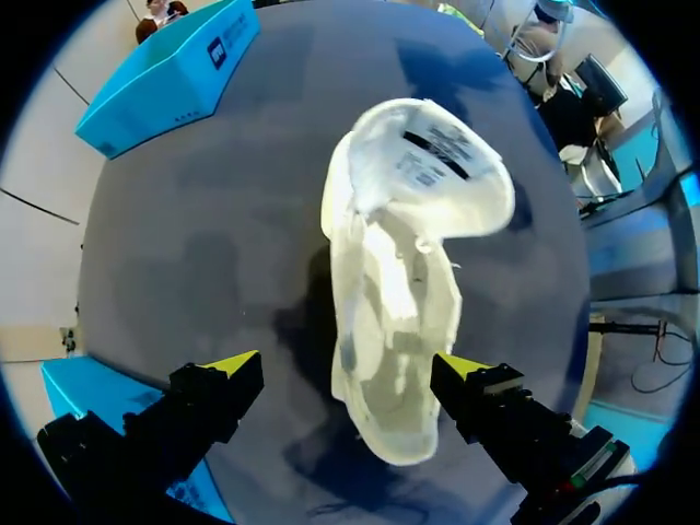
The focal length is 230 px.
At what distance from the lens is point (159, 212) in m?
0.237

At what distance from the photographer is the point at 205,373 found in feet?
0.212

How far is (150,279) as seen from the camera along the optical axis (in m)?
0.224

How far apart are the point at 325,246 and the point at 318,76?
29.0 cm

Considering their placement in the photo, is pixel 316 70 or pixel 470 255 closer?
pixel 470 255

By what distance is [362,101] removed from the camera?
0.267m

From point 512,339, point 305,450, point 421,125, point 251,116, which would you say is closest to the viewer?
point 421,125

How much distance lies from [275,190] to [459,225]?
20.6 centimetres

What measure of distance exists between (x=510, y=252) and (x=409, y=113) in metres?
0.254

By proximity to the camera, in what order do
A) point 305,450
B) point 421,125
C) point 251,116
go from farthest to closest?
point 251,116 → point 305,450 → point 421,125

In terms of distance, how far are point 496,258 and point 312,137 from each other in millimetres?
272

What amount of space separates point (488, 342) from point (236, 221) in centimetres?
32.4

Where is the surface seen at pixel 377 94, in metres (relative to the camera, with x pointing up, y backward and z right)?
(0.256, -0.270, 0.044)

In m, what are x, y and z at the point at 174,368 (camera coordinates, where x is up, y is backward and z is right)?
(-0.126, -0.210, -0.218)

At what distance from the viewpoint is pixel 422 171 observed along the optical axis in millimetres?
106

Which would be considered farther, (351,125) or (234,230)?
(351,125)

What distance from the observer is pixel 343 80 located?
0.898 feet

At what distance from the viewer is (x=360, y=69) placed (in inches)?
11.00

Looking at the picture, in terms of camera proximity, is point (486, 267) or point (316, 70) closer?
point (486, 267)

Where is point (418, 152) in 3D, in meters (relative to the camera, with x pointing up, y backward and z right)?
(0.053, -0.094, 0.032)

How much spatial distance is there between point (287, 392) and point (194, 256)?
18.7cm

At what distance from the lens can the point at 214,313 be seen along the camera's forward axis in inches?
8.77

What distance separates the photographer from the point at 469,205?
3.85 inches
